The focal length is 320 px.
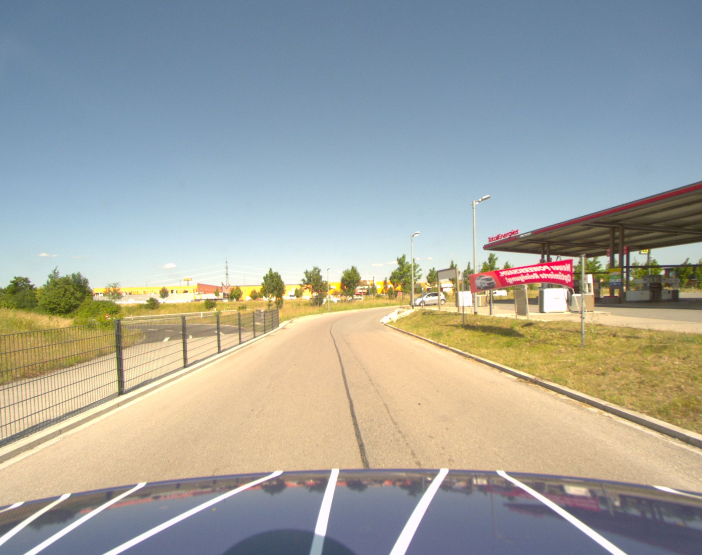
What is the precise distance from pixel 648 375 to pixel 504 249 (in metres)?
33.8

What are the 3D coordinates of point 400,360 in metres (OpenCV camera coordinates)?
(1.40, 2.40, 9.20)

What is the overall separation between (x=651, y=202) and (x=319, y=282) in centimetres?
3198

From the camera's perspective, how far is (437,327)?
14.8 metres

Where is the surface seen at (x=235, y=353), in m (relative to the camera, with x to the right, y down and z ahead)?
(-4.21, 2.75, 11.23)

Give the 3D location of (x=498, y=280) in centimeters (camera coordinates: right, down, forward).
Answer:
(487, 14, 1103)

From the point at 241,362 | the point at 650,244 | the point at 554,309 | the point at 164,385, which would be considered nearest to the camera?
the point at 164,385

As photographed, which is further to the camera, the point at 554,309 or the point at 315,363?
the point at 554,309

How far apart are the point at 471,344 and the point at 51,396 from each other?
37.3 ft

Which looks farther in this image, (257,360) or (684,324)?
(684,324)

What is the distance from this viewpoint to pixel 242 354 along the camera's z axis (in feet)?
36.5

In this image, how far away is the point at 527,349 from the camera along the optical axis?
855cm

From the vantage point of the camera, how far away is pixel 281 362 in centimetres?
934

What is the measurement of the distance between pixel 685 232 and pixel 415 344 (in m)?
25.8

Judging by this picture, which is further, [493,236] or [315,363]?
[493,236]

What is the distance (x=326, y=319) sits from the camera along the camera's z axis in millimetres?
28122

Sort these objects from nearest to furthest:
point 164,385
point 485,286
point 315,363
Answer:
1. point 164,385
2. point 315,363
3. point 485,286

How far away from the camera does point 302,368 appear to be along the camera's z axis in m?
8.27

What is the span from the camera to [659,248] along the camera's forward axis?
31.0 metres

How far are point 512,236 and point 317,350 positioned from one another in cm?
2720

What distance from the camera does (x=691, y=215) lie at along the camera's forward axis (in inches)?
873

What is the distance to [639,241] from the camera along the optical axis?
30300 millimetres

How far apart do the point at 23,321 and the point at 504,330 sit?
25460 millimetres
